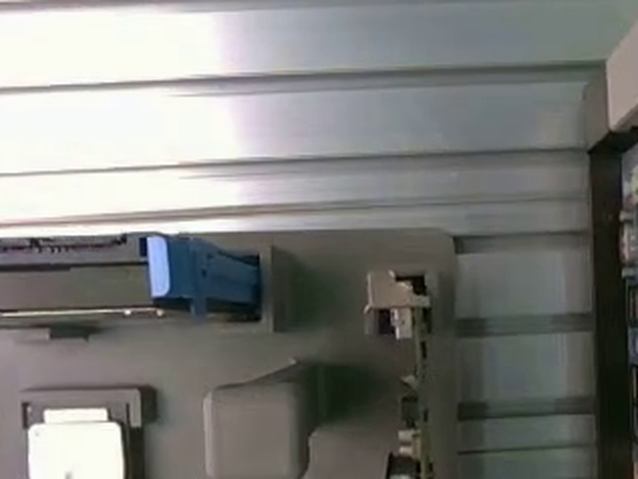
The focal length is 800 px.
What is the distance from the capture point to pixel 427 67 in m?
0.384

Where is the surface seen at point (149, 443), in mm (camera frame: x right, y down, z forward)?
(-79, 96, 377)

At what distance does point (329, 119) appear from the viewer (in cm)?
38.8

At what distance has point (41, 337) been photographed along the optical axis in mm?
348

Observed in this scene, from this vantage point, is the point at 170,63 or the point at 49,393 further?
the point at 170,63

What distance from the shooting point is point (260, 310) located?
1.123 feet

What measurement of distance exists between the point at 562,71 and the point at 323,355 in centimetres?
17.6

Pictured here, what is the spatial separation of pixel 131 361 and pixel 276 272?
86 millimetres

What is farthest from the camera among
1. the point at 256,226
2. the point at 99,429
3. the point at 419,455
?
the point at 256,226

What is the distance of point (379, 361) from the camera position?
14.53 inches

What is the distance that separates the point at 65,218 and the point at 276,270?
11.4cm

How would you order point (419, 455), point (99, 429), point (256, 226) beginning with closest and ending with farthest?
point (419, 455) → point (99, 429) → point (256, 226)

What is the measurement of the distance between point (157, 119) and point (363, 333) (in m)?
0.140

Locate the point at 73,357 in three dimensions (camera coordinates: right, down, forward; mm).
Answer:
(-113, 56, 383)

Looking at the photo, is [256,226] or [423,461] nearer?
[423,461]

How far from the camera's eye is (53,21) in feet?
1.339

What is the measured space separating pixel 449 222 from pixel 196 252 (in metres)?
0.172

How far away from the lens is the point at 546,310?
1.205 ft

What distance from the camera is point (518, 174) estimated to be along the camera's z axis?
1.230 ft

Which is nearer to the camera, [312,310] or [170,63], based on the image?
[312,310]

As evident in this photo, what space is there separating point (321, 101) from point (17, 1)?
150 millimetres

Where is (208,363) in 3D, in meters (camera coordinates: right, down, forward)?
(-0.051, 0.058, 0.376)

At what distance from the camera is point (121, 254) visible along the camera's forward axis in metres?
0.232
